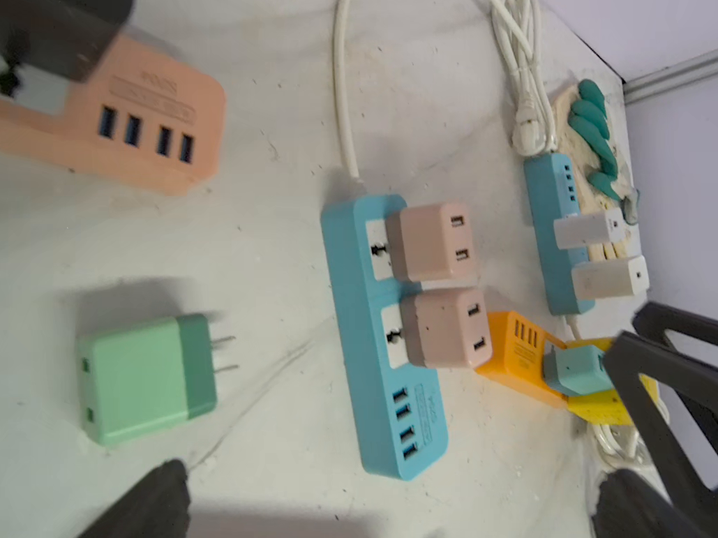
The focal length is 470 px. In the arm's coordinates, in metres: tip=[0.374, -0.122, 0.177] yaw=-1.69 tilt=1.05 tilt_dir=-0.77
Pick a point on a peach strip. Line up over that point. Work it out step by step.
Peach strip: at (146, 128)
Where the gripper would land: (151, 441)
Gap right in the image ≈ -0.023 m
Gap up in the image ≈ 0.115 m
Image right, in the arm's axes = (cos(yaw), sin(yaw)) = (cos(-1.69), sin(-1.69)) = (-0.119, -0.993)
Image up, in the arm's axes = (-sin(yaw), cos(yaw)) = (0.993, -0.119)
Move = gap right × image right + gap up × image up = -0.023 × (-0.119, -0.993) + 0.115 × (0.993, -0.119) = (0.117, 0.009) m
Goal = tip + move = (0.374, -0.122) + (0.117, 0.009) = (0.491, -0.113) m
Distance to move = √(0.117² + 0.009²) = 0.117 m
Already lined up (within 0.02 m)? 0.117 ≥ 0.02, so no
